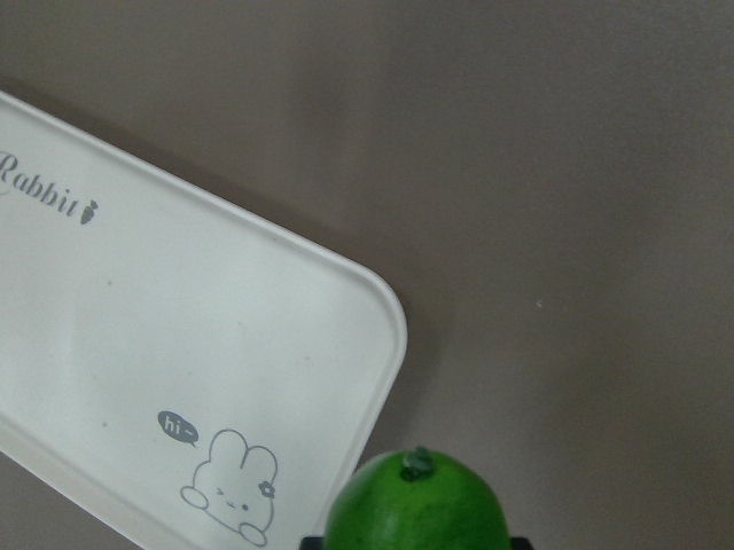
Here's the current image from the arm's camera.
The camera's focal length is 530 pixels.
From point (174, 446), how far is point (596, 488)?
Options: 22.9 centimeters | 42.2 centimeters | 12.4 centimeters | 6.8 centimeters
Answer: 22.9 centimeters
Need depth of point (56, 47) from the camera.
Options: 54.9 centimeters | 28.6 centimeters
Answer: 28.6 centimeters
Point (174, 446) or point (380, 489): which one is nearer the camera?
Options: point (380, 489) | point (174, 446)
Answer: point (380, 489)
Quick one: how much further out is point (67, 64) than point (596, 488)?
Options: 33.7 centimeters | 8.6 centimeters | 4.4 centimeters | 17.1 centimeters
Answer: 4.4 centimeters
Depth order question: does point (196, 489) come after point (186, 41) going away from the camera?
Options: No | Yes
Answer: Yes
